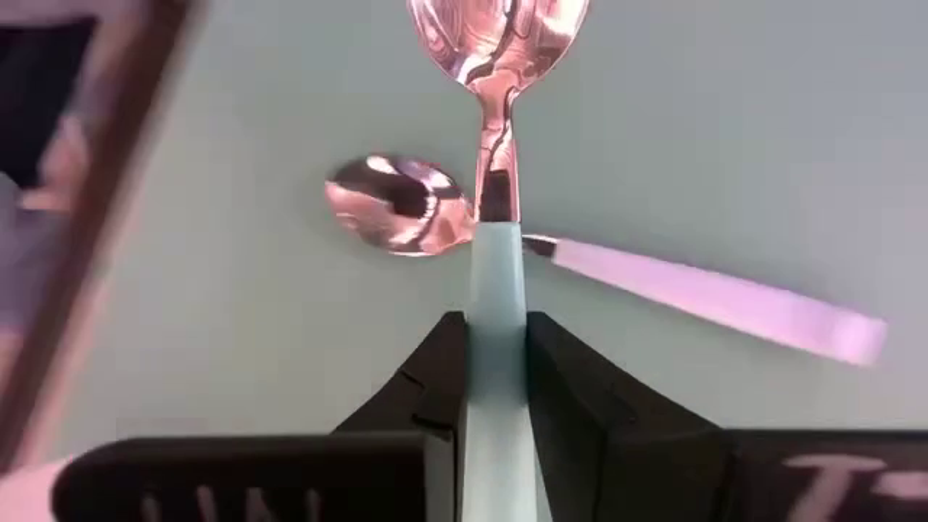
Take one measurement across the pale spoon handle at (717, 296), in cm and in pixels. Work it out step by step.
True size ≈ 1.4 cm
Edge pixels: (711, 319), (724, 275)
Apparent size = √((724 − 711)² + (319 − 275)²) = 46 px
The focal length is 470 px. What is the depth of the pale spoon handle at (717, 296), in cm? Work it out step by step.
Distance = focal length × true size / apparent size = 470 × 1.4 / 46 = 14.3 cm
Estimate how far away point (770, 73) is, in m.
0.142
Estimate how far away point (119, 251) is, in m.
0.159
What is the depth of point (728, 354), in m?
0.145
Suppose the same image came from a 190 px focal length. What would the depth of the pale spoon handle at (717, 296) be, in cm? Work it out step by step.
Distance = focal length × true size / apparent size = 190 × 1.4 / 46 = 5.8 cm
